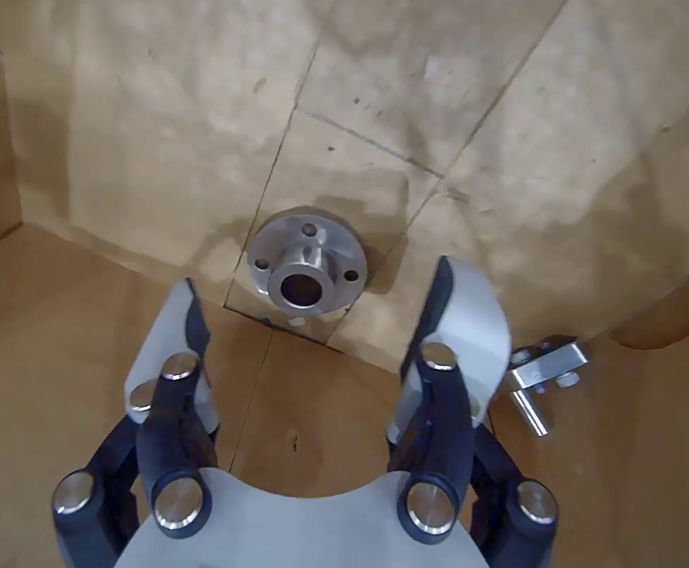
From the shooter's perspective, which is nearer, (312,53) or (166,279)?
(312,53)

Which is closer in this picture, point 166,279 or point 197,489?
point 197,489

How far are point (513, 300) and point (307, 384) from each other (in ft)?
0.375

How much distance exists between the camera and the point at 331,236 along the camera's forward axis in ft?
0.489

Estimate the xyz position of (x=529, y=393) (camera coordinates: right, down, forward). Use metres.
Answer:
(0.096, 0.058, 0.182)

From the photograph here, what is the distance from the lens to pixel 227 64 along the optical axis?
0.371ft

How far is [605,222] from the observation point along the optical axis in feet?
0.469

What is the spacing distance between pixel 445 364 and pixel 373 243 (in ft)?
0.274

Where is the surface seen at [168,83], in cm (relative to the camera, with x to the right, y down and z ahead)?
(-6.7, -7.6, 11.8)

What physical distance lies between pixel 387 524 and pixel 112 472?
2.27 inches

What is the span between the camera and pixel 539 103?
11.6cm

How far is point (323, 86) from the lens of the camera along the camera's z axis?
116mm

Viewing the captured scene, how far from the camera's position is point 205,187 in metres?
0.144

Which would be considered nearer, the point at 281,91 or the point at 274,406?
the point at 281,91

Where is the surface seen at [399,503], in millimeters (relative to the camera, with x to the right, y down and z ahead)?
(10, 41, 64)

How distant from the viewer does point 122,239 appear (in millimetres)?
167

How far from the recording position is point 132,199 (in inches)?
5.97

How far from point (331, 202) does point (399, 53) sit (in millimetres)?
61

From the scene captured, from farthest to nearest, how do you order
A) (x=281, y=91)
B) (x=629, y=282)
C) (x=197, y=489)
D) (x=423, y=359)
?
(x=629, y=282), (x=281, y=91), (x=423, y=359), (x=197, y=489)

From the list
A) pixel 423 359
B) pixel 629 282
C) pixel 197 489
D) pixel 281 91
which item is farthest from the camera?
pixel 629 282

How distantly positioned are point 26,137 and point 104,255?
0.065 metres

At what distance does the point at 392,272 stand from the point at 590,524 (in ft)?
0.469

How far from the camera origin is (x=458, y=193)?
141 mm
